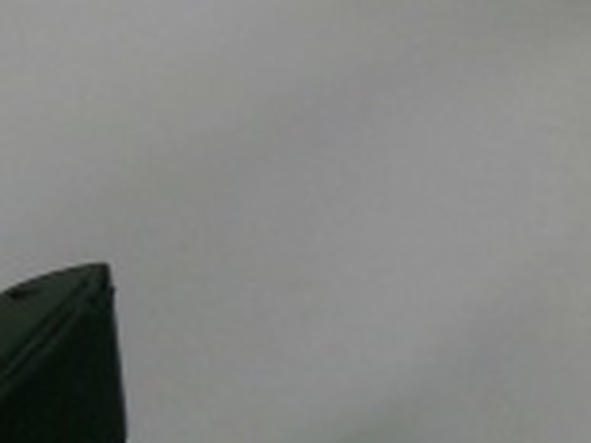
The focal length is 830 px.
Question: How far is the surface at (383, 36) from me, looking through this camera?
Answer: 8.7 in

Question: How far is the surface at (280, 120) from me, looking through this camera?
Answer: 8.0 in

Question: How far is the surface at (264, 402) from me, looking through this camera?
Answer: 6.3 in

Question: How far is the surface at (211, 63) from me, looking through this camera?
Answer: 8.4 in

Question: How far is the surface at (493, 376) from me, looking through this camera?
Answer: 6.3 in

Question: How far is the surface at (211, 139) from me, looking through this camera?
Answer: 7.9 in

